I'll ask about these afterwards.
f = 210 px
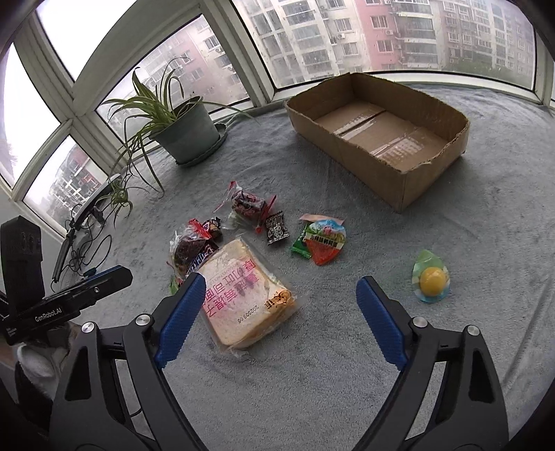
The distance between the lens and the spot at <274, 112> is 45.4 cm.
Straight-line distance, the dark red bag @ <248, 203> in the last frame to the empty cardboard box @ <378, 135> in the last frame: 22.1 cm.
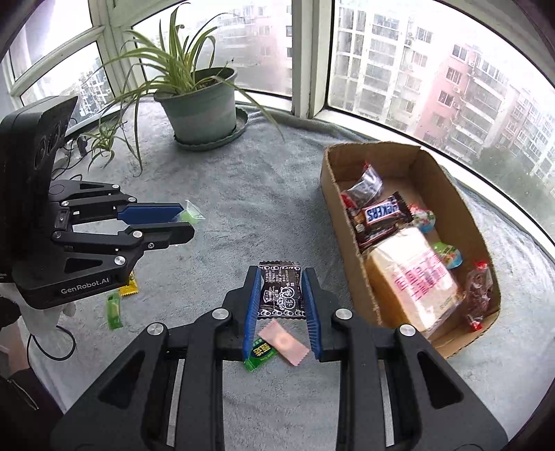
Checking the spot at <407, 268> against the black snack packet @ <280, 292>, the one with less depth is the black snack packet @ <280, 292>.
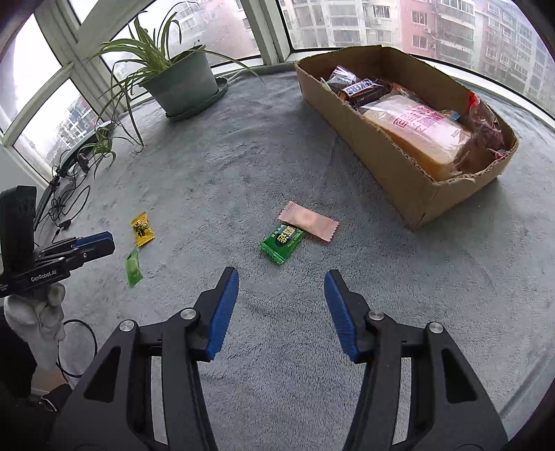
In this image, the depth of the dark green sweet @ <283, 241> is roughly 17.7 cm.
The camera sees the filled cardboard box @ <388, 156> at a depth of 13.8 cm.
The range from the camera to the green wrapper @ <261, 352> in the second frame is 17.4 cm.
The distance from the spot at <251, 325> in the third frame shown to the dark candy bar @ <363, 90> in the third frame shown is 26.0 cm.
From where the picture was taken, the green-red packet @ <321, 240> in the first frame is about 21.6 cm away.
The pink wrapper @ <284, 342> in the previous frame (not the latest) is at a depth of 17.9 cm.
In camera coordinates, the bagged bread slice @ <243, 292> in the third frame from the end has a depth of 19.2 cm.
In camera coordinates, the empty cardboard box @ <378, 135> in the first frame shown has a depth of 28.6 cm.
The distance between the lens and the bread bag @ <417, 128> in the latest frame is 14.3 cm.
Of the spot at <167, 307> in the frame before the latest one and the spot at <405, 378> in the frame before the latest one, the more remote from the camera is the spot at <167, 307> in the frame before the latest one.
